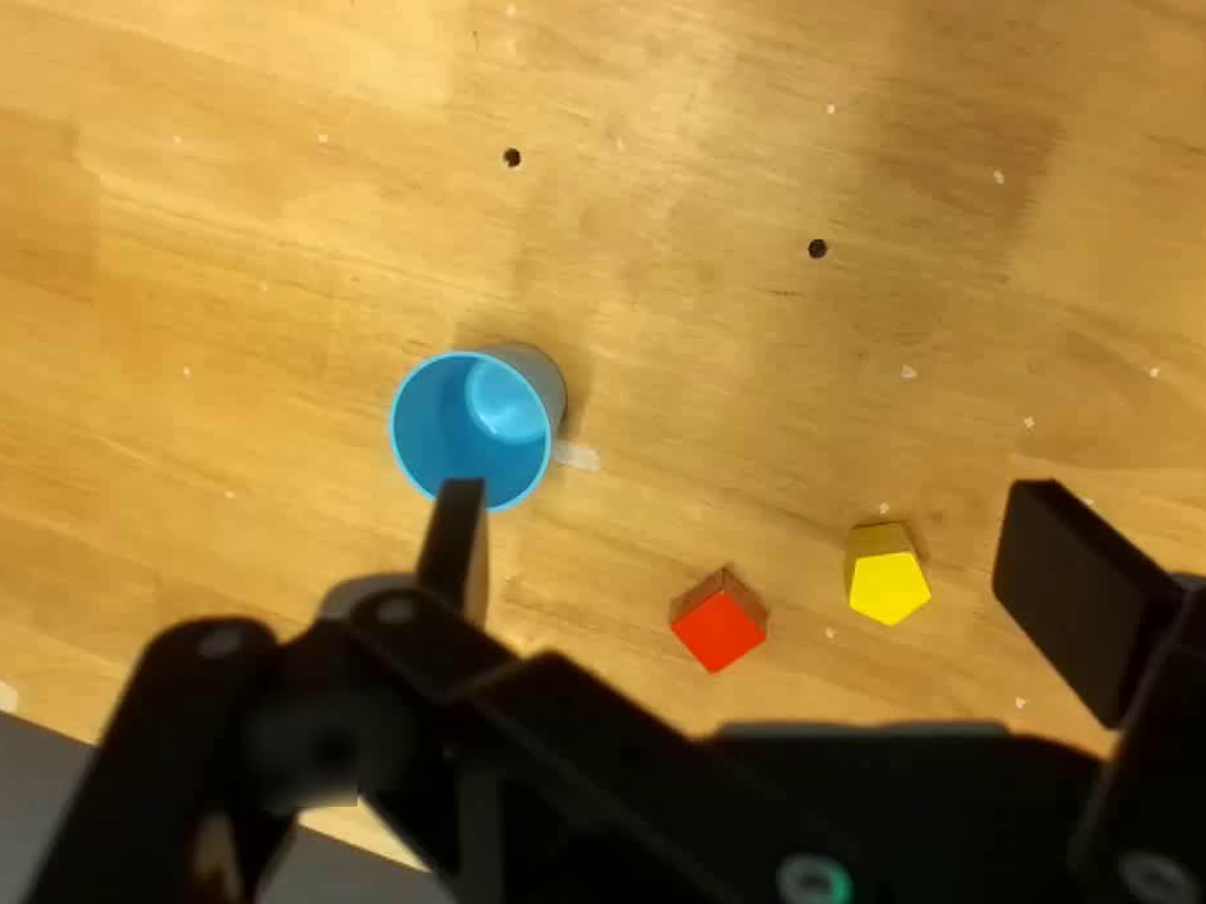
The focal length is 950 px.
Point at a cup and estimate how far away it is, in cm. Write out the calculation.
Pixel: (461, 422)
Endpoints: (392, 405), (556, 439)
Size in pixels = √((556 − 392)² + (439 − 405)²) = 167 px
True size ≈ 8.6 cm
Depth = focal length × true size ÷ size in pixels = 950 × 8.6 ÷ 167 = 48.9 cm
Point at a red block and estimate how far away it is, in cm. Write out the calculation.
Pixel: (719, 629)
Endpoints: (685, 646), (757, 592)
Size in pixels = √((757 − 685)² + (646 − 592)²) = 90 px
True size ≈ 4.8 cm
Depth = focal length × true size ÷ size in pixels = 950 × 4.8 ÷ 90 = 50.7 cm
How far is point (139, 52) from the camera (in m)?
0.512
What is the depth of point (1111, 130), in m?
0.423
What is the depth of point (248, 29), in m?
0.495
